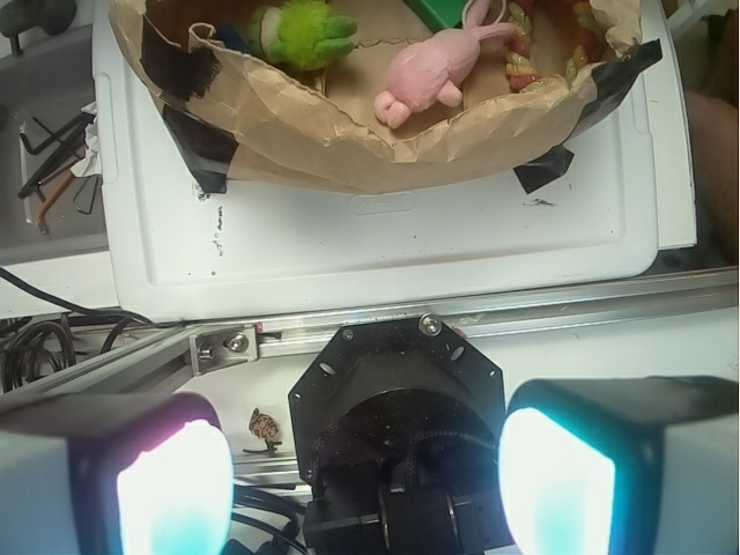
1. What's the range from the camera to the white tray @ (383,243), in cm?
29.1
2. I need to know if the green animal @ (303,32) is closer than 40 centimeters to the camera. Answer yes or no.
Yes.
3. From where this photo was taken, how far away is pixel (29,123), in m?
0.423
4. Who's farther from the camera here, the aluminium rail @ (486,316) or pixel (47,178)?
pixel (47,178)
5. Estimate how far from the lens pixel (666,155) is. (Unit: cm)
27.3
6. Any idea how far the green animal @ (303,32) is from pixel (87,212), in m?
0.336
